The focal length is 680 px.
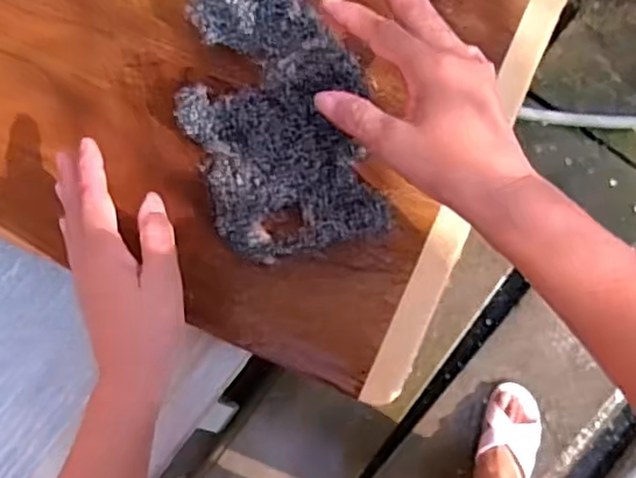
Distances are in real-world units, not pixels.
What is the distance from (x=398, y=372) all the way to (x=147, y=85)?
0.291m

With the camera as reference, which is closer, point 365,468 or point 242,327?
point 242,327

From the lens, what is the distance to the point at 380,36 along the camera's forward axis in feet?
1.282

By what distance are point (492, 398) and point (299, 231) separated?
0.806m

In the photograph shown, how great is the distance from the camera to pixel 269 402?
4.007 feet

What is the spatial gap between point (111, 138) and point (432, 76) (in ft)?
0.866

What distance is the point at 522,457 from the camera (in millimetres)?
1133

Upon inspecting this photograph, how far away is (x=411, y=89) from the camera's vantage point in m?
0.378

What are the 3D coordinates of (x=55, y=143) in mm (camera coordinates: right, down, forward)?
(-204, -73, 521)

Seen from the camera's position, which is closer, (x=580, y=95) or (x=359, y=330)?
(x=359, y=330)

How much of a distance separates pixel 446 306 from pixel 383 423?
0.773ft

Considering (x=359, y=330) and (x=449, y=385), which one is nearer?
(x=359, y=330)

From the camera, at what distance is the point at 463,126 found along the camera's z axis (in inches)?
14.23

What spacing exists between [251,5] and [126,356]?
275 mm

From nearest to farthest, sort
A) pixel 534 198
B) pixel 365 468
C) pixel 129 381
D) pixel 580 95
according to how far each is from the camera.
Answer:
pixel 534 198
pixel 129 381
pixel 365 468
pixel 580 95

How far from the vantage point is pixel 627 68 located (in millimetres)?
1368

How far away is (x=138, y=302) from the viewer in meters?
0.406

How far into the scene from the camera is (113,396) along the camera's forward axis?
0.394m

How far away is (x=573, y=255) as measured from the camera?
1.104ft

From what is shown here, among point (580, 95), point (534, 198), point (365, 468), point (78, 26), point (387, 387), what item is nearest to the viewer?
point (534, 198)

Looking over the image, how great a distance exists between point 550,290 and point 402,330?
15.6 centimetres

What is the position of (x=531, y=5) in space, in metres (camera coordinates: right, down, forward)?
(0.162, -0.177, 0.520)

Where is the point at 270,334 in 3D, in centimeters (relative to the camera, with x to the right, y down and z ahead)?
(-3.5, 7.1, 50.3)
